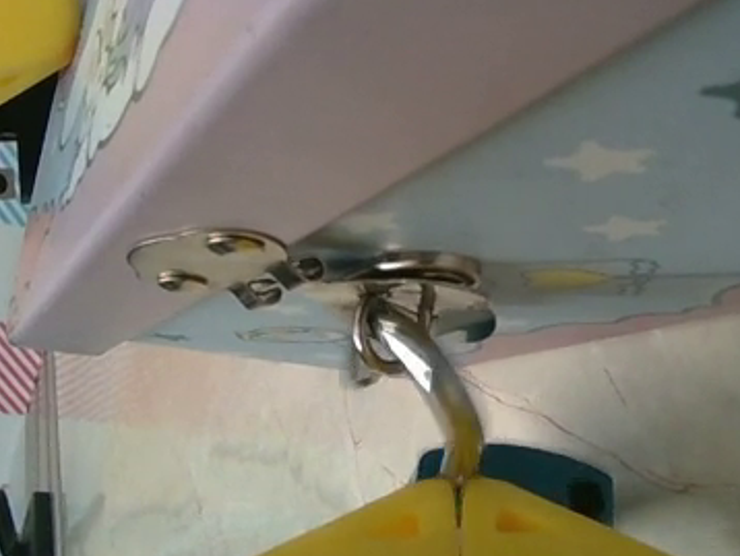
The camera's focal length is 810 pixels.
* **camera proximity pixel (683, 482) vs pixel (158, 451):** pixel (683, 482)
* **pixel (244, 404) distance to camera:** 25.4 cm
* **distant one of pixel (96, 240), pixel (160, 393):** pixel (160, 393)
* **pixel (112, 197) observed depth:** 7.0 cm
* **pixel (604, 546) camera depth:** 7.4 cm
* **range pixel (683, 482) to pixel (604, 546):** 3.4 cm
* **dist pixel (112, 197) to pixel (244, 404):** 19.0 cm
* **range pixel (96, 240) to pixel (158, 451):** 27.3 cm
